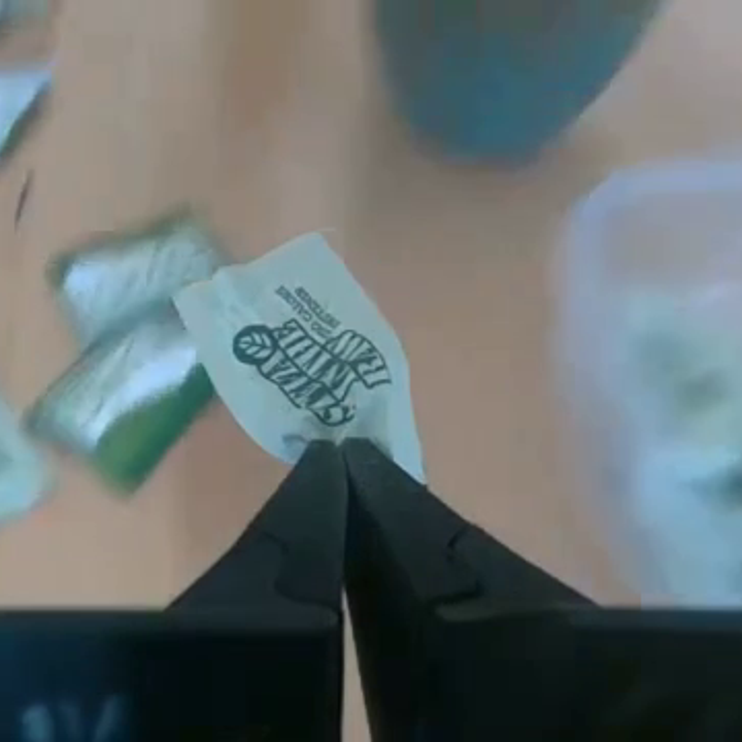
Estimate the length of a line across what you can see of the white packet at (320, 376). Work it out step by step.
True size ~ 3.3 cm
Edges: (237, 420), (396, 336)
Apparent size = sqrt((396 - 237)**2 + (420 - 336)**2) = 180 px
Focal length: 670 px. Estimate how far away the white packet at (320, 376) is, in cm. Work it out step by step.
Distance from the camera = focal length * true size / apparent size = 670 * 3.3 / 180 = 12.3 cm
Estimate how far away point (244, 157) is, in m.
0.248
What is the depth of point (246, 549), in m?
0.069
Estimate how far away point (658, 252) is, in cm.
18.5
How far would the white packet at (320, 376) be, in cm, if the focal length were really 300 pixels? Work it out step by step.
Distance from the camera = focal length * true size / apparent size = 300 * 3.3 / 180 = 5.5 cm
